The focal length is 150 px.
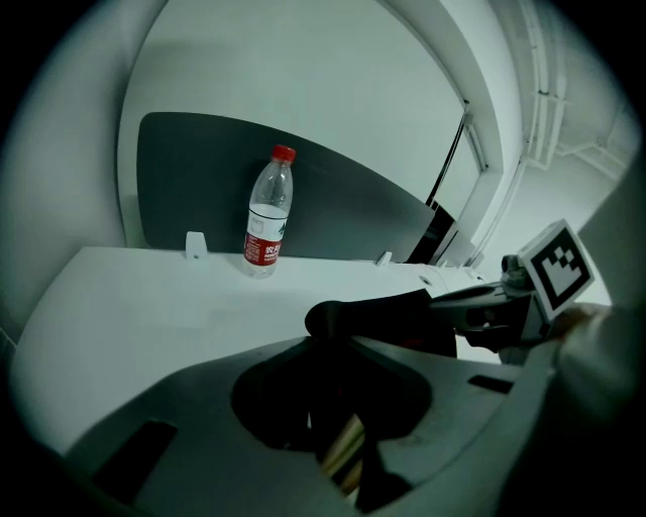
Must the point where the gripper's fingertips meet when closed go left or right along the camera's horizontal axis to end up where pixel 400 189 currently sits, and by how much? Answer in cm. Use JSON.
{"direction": "right", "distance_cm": 19.4}

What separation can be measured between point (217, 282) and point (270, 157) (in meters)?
0.23

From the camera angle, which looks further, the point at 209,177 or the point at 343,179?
the point at 343,179

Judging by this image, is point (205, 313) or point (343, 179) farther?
point (343, 179)

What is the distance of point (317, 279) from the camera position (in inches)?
13.52

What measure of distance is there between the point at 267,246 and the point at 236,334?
0.14 meters

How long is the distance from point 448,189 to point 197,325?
1388 millimetres

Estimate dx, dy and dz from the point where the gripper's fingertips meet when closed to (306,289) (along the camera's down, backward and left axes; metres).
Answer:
(0.010, -0.195, 0.044)

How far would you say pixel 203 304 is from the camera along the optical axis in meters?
0.19

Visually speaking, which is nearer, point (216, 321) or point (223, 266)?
point (216, 321)

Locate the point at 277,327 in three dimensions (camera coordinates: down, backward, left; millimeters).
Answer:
(106, -214, 72)

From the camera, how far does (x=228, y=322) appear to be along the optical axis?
189mm

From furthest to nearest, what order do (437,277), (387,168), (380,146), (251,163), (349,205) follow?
(437,277)
(387,168)
(380,146)
(349,205)
(251,163)

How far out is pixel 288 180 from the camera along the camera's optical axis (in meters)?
0.21

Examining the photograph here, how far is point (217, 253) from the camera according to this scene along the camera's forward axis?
0.28m

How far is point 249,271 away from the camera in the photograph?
0.860 ft

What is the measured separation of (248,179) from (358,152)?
397 mm

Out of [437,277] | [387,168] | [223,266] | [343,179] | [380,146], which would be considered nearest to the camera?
[223,266]

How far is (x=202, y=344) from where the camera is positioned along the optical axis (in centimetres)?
14.8

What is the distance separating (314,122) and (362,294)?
0.48 meters

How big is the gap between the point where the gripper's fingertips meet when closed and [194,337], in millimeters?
190

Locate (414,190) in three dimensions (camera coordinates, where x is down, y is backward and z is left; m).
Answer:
(-0.335, -0.648, -0.444)

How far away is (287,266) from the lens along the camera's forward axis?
1.117ft

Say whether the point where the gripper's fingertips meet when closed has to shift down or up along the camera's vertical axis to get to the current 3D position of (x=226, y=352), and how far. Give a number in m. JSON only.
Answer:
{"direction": "down", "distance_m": 0.067}

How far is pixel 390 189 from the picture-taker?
0.35m

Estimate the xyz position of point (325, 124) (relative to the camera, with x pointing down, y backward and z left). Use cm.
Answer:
(-38.5, -35.4, -0.4)

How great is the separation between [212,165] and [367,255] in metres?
0.45
